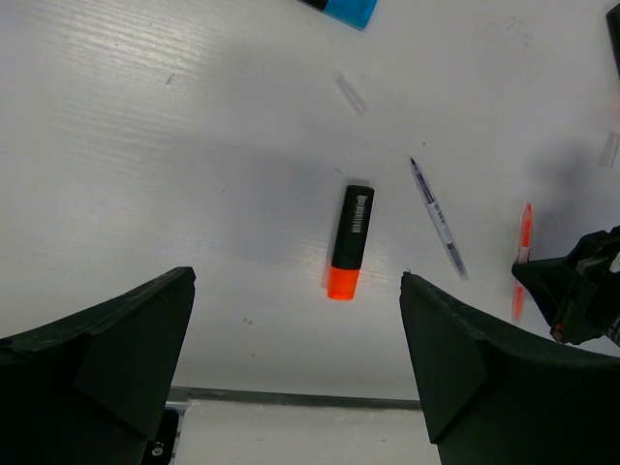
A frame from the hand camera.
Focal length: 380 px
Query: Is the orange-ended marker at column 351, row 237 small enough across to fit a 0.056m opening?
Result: Yes
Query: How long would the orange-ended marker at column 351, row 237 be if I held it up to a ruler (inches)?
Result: ~4.2in
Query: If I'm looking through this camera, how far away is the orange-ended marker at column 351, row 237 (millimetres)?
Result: ~327mm
